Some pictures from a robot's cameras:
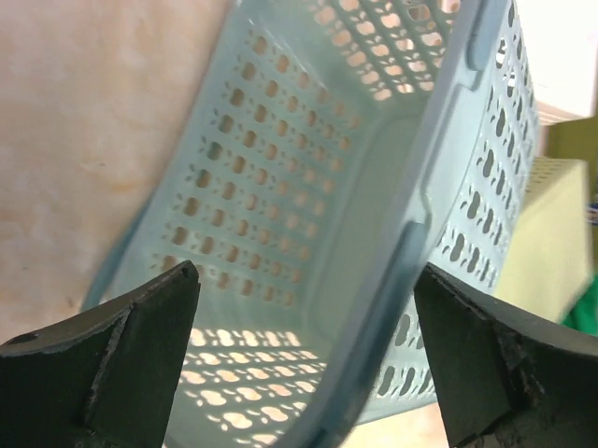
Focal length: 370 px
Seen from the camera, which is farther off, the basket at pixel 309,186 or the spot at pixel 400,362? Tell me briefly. The basket at pixel 309,186, by depth.
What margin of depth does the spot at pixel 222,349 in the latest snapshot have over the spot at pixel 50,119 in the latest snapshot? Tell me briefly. Something like 2.5 in.
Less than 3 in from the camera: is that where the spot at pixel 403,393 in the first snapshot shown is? No
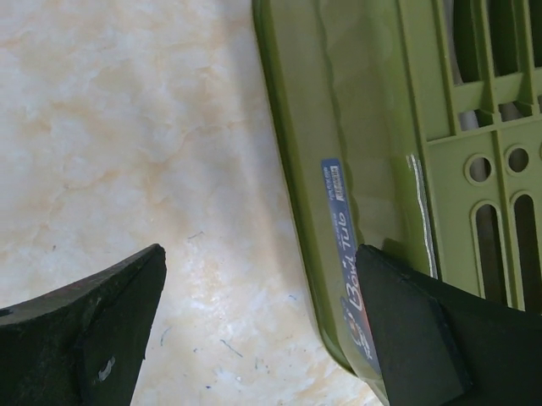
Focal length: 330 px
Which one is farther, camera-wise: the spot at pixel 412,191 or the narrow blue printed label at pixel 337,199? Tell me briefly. That's the narrow blue printed label at pixel 337,199.
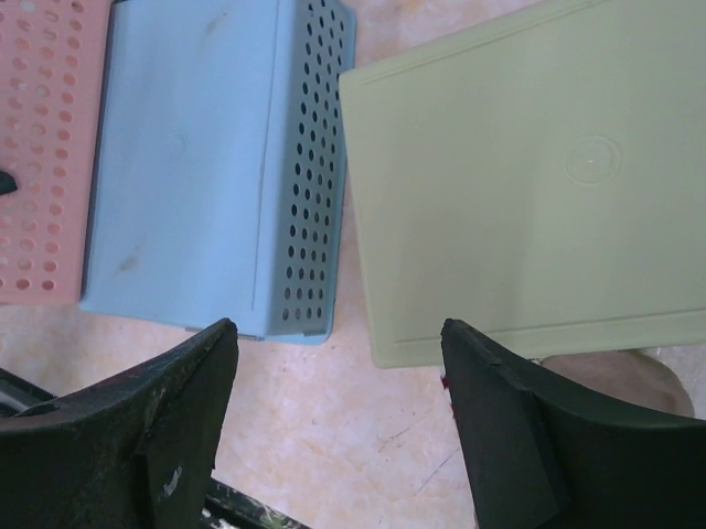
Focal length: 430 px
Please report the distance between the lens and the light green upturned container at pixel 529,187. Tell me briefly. It's roughly 9.0 in from the lens.
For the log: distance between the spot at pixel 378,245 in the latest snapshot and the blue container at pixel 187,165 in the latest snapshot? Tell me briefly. 6.4 in
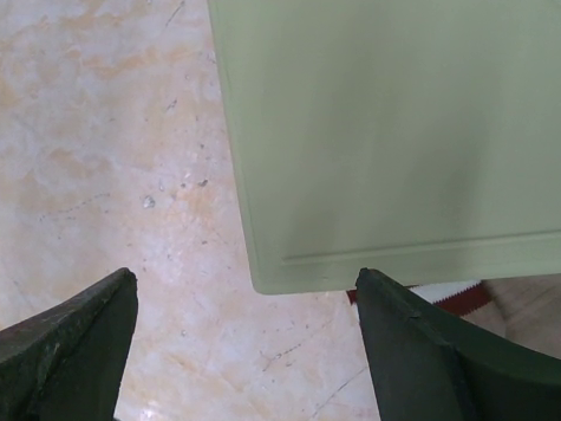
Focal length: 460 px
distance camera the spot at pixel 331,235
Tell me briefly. About 7.1 in.
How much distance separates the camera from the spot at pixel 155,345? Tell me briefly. Looks like 12.4 in.
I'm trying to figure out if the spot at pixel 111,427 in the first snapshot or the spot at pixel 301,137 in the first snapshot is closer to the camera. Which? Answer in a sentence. I'd say the spot at pixel 111,427 in the first snapshot.
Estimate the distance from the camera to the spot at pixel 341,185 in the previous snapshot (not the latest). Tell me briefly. Depth: 14.3 in.
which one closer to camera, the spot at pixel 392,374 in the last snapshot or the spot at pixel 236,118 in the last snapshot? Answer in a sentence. The spot at pixel 392,374 in the last snapshot is nearer.
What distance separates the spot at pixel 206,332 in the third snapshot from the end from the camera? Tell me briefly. That's 10.6 in.
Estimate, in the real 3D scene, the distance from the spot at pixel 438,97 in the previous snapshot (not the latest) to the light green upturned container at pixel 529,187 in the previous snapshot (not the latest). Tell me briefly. approx 3.0 in
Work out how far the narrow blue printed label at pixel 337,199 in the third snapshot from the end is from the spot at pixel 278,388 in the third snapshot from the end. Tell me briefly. Just about 7.7 in.
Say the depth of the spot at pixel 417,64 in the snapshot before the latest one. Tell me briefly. It's 10.2 in away.
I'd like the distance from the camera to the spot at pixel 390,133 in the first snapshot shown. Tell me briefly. It's roughly 13.8 in from the lens.
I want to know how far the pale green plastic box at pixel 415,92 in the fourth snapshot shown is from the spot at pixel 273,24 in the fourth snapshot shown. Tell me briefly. 2.4 in
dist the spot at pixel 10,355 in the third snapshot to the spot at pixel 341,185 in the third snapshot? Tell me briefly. roughly 18.5 in
